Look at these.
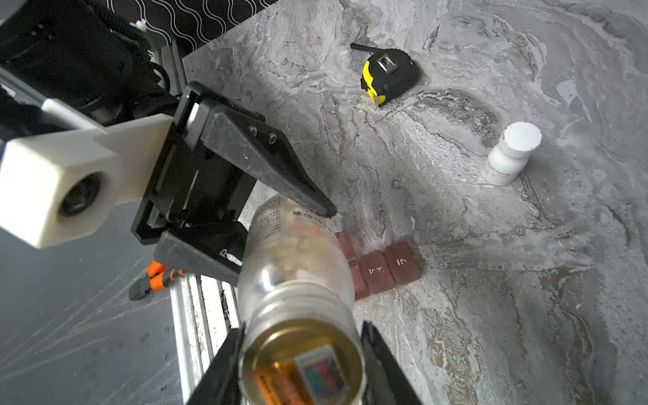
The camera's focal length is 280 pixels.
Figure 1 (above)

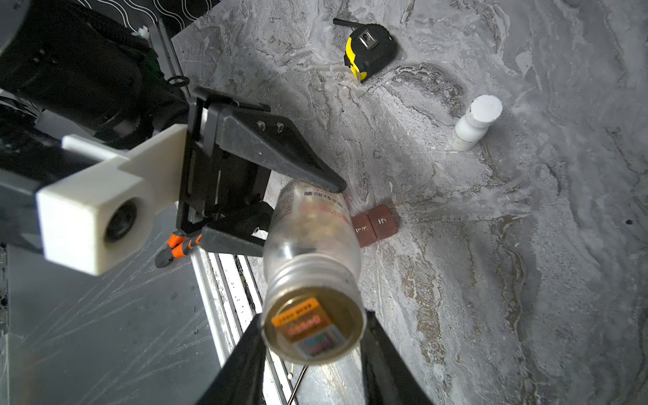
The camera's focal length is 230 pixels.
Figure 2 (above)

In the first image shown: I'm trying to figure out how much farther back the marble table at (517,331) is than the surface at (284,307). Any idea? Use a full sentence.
The distance from the camera to the marble table at (517,331) minus the distance to the surface at (284,307) comes out to 20.8 cm.
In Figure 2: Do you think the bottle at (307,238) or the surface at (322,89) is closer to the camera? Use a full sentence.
Between the bottle at (307,238) and the surface at (322,89), the one more in the foreground is the bottle at (307,238).
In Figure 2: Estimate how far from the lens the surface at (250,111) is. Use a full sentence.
The depth of the surface at (250,111) is 14.5 cm.
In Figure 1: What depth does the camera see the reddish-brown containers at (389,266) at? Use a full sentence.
The distance between the lens and the reddish-brown containers at (389,266) is 31.1 cm.
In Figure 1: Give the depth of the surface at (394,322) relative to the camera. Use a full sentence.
The distance between the lens and the surface at (394,322) is 31.2 cm.
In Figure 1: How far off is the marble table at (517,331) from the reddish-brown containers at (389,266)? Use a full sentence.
The estimated distance from the marble table at (517,331) to the reddish-brown containers at (389,266) is 12.8 cm.
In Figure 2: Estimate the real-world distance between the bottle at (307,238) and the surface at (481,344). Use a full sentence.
The distance separating the bottle at (307,238) and the surface at (481,344) is roughly 29.4 cm.
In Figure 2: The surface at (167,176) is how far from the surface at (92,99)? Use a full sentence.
The distance separating the surface at (92,99) and the surface at (167,176) is roughly 7.0 cm.
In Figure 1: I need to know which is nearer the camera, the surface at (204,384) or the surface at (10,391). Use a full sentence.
The surface at (204,384) and the surface at (10,391) differ in depth, and the closer of them is the surface at (204,384).
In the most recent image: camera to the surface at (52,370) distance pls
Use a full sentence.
The surface at (52,370) lies at roughly 38.7 cm from the camera.
